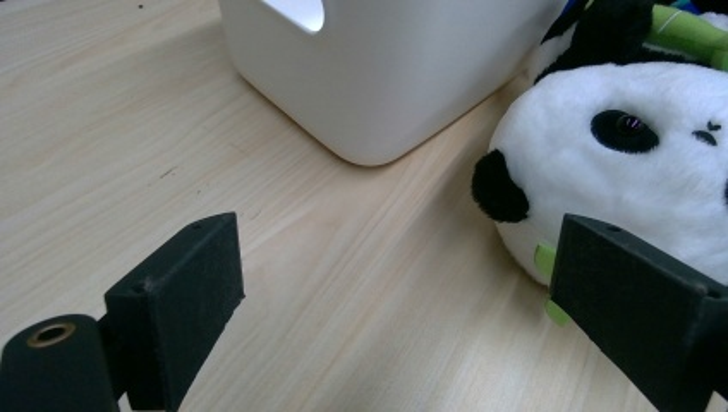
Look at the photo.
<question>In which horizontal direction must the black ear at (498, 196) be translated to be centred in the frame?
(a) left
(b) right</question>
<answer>(a)</answer>
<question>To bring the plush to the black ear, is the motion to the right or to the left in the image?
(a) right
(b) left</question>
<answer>(b)</answer>
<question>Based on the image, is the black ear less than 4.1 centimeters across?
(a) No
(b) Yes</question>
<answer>(b)</answer>
